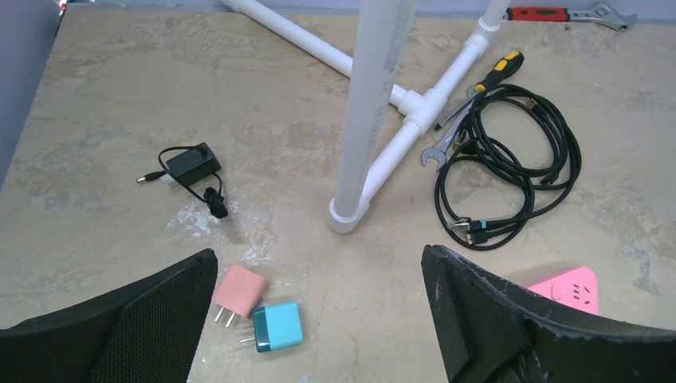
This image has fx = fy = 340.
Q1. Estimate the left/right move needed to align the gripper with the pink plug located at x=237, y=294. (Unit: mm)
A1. Left: 95mm

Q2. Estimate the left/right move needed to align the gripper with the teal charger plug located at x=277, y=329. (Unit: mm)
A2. Left: 54mm

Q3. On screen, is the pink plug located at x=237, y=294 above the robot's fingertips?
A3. No

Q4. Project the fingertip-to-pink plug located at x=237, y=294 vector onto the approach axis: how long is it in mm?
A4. 70mm

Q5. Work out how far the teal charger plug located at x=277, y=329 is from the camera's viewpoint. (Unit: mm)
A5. 326mm

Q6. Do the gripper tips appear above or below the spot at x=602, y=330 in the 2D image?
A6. Above

